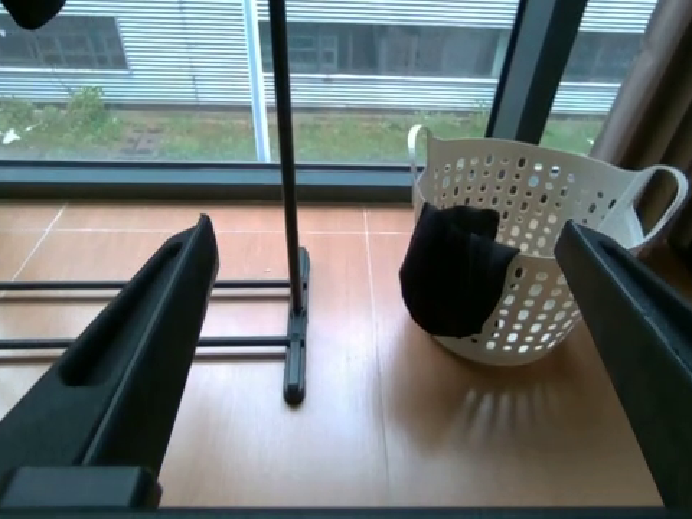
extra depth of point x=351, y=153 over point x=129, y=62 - 199 mm
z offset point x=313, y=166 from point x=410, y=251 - 555 mm
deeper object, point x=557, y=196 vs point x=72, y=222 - point x=72, y=222
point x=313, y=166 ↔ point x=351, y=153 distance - 115 mm
